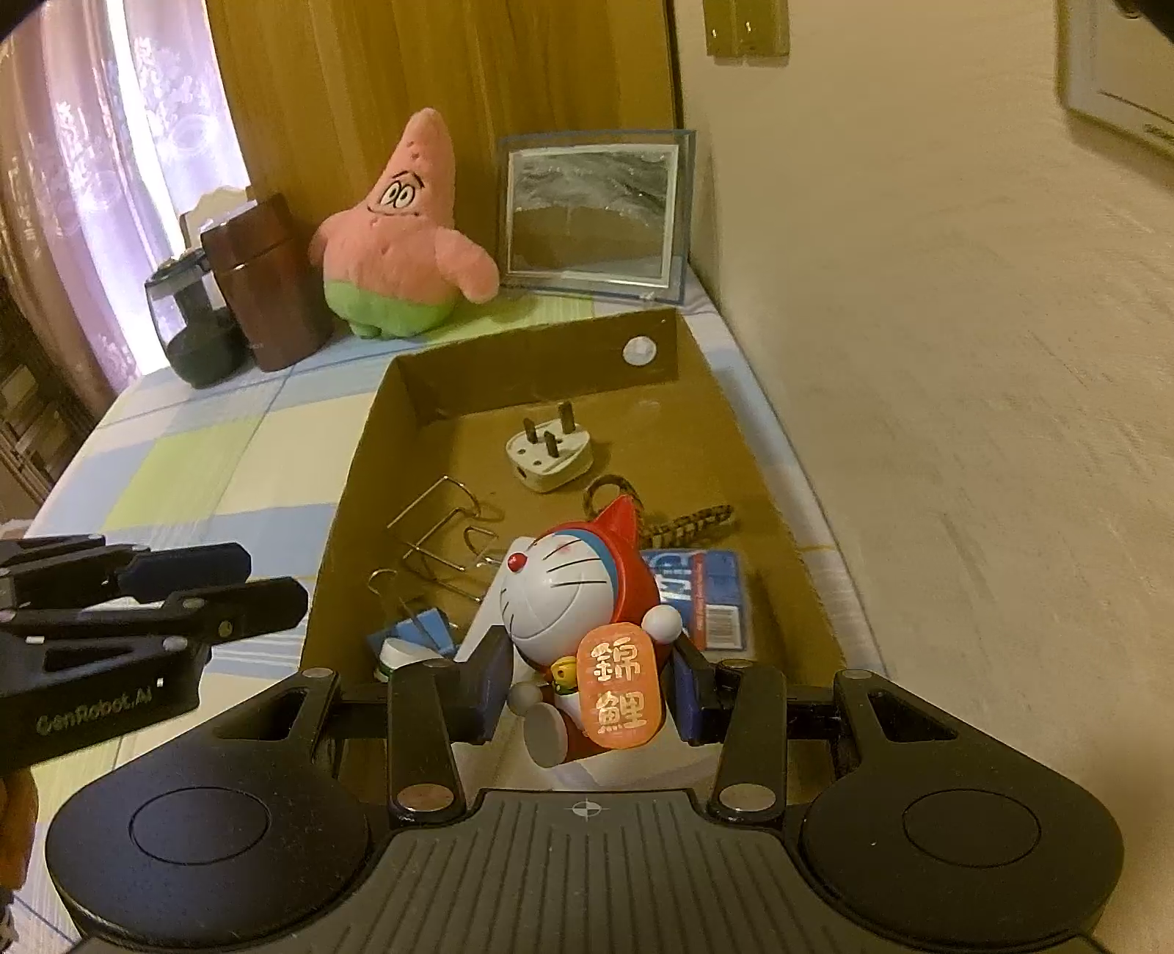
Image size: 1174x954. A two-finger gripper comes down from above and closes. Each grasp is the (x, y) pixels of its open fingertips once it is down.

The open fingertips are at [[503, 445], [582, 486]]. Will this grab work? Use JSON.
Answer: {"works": true}

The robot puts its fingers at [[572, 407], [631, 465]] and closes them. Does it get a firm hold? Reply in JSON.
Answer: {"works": false, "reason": "slips"}

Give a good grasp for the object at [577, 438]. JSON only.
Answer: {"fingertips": [[496, 469], [605, 443]]}

